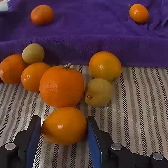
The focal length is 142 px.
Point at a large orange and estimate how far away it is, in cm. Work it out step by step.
Location: (61, 86)
Endpoints: (39, 87), (84, 87)
Span in pixels = 84 - 39 = 45 px
Actual span ~ 4.1 cm
Distance from the camera = focal length * actual span / span in pixels = 142 * 4.1 / 45 = 12.9 cm
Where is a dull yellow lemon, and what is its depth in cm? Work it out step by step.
Location: (98, 92)
Endpoints: (97, 107), (100, 78)
Span in pixels = sqrt((100 - 97)**2 + (107 - 78)**2) = 29 px
Actual span ~ 2.7 cm
Distance from the camera = focal length * actual span / span in pixels = 142 * 2.7 / 29 = 13.2 cm
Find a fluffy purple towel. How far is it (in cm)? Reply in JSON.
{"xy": [95, 26], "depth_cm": 20.8}
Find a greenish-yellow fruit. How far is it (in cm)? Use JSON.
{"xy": [33, 53], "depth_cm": 15.3}
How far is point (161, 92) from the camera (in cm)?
12.7
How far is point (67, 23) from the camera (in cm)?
22.8
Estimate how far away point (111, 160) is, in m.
0.068
